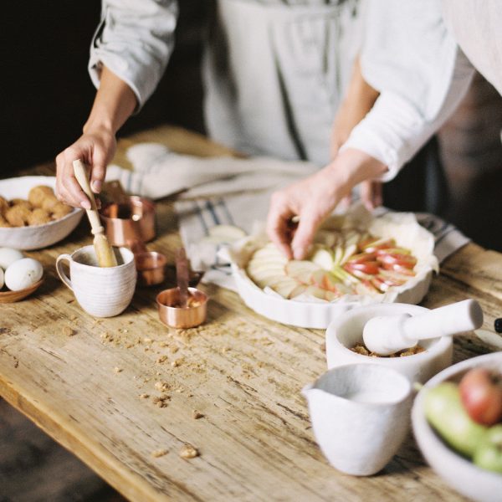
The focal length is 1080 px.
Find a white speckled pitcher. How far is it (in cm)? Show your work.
Position in the image: (360, 416)
Opposite edges: (354, 474), (365, 364)
Size in pixels = sqrt((365 - 354)^2 + (474 - 364)^2) = 111 px
Physical size ≈ 11.2 cm
Distance = focal length * physical size / size in pixels = 1080 * 11.2 / 111 = 109.0 cm
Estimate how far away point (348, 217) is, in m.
1.56
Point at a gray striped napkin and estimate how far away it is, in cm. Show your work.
Position in the image: (232, 198)
Opposite edges: (106, 178), (468, 238)
Size in pixels = sqrt((468 - 106)^2 + (238 - 178)^2) = 367 px
Physical size ≈ 59.3 cm
Distance = focal length * physical size / size in pixels = 1080 * 59.3 / 367 = 174.5 cm
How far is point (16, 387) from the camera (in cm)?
125.2
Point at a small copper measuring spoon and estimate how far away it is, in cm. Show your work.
Position in the image: (182, 299)
Opposite edges: (181, 248), (183, 327)
Size in pixels = sqrt((183 - 181)^2 + (327 - 248)^2) = 79 px
Physical size ≈ 10.2 cm
Distance = focal length * physical size / size in pixels = 1080 * 10.2 / 79 = 139.4 cm
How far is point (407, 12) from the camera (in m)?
1.48
